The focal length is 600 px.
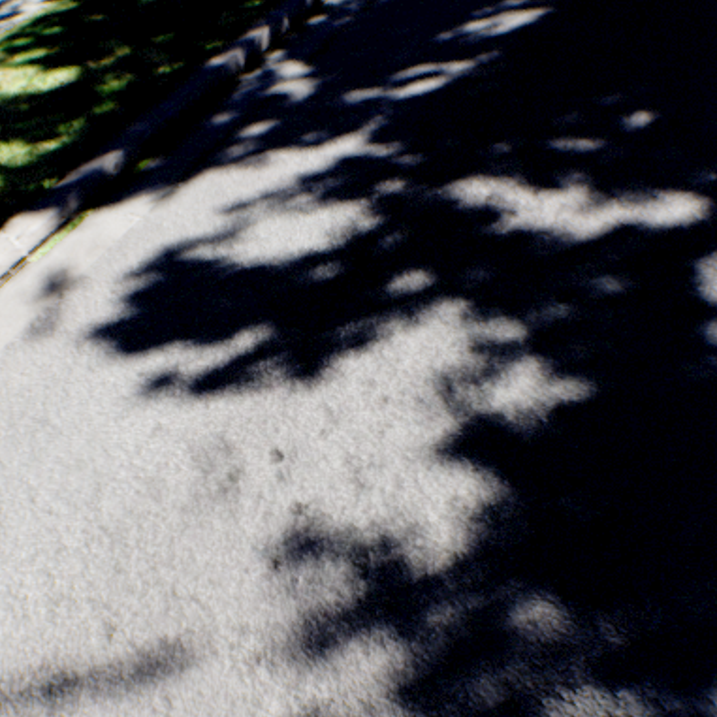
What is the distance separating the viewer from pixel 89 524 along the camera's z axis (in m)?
1.98

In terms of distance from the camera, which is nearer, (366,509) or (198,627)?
(198,627)

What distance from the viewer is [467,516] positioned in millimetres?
1946

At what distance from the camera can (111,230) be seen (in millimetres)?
3167

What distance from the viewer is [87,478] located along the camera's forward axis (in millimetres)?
2111

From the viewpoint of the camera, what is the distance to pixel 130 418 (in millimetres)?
2296

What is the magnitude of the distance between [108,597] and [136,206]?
2218mm

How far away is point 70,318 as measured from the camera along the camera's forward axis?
107 inches

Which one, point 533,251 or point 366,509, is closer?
point 366,509

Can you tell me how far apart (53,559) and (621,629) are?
1793 millimetres

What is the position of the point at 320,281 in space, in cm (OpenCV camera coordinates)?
(-18, -33, 279)

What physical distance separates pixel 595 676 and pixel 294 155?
9.68ft

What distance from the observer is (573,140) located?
3.43 meters

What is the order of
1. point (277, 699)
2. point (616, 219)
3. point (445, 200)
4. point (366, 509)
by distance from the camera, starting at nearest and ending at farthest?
1. point (277, 699)
2. point (366, 509)
3. point (616, 219)
4. point (445, 200)

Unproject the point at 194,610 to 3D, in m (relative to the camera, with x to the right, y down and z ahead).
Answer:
(-0.51, 0.79, 1.76)

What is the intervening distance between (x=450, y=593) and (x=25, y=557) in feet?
4.67

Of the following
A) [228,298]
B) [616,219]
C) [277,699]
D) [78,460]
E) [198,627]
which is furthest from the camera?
[616,219]

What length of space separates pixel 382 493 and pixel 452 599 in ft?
1.38

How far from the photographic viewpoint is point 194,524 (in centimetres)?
196

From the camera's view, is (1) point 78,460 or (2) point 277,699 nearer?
(2) point 277,699

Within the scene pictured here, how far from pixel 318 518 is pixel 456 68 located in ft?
10.5

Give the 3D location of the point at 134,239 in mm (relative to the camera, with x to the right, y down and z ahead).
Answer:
(-1155, -588, 3097)

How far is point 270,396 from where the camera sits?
2338 millimetres
